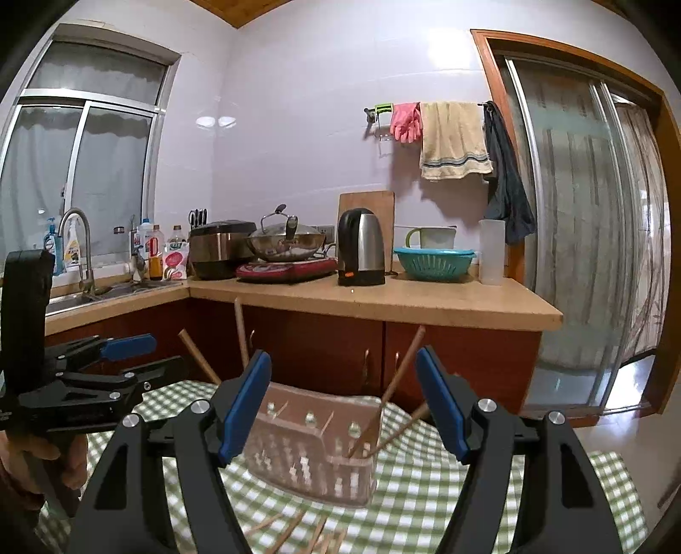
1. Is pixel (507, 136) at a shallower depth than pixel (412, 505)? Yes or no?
no
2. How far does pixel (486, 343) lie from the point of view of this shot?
0.494 m, roughly.
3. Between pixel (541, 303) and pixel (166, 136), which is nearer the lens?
pixel (541, 303)
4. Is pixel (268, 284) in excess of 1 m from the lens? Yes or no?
no
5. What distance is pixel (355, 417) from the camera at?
Somewhere near 0.277 m.
